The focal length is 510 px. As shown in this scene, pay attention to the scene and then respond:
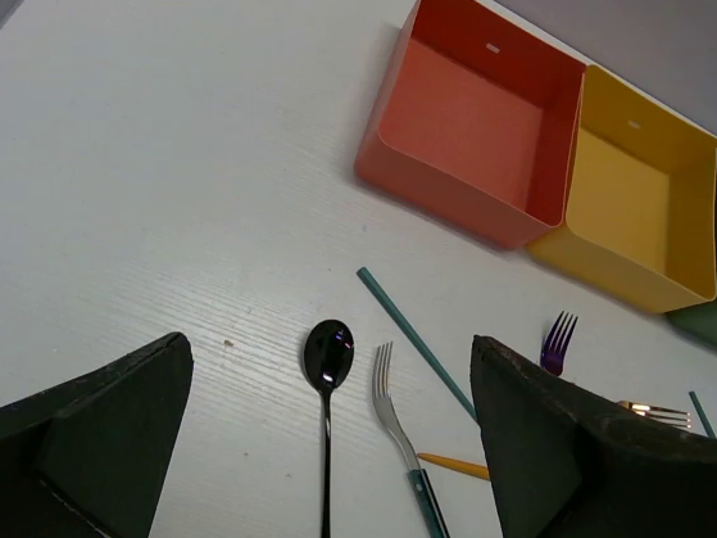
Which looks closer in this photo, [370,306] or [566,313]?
[370,306]

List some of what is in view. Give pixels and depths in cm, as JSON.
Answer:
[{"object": "small pale tag", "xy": [495, 46], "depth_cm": 52.4}]

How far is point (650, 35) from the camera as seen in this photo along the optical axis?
0.59 m

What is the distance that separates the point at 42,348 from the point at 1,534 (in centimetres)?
30.1

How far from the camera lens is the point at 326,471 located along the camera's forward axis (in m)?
0.36

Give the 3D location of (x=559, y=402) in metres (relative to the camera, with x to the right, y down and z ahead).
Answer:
(0.037, 0.024, 0.091)

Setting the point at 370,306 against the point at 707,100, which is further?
the point at 707,100

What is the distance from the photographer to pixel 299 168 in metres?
0.44

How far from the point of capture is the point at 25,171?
356mm

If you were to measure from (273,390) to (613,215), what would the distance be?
0.42m

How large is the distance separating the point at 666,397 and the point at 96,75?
0.60m

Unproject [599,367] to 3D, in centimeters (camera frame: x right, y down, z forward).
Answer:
(23.1, 9.5, 48.2)

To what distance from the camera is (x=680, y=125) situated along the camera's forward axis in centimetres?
55.2

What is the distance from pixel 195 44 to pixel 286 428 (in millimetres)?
334

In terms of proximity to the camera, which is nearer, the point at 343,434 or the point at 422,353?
the point at 343,434

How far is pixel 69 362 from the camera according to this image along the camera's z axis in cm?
32.6

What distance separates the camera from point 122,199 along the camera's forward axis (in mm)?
374

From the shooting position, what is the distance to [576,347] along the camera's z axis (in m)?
0.48
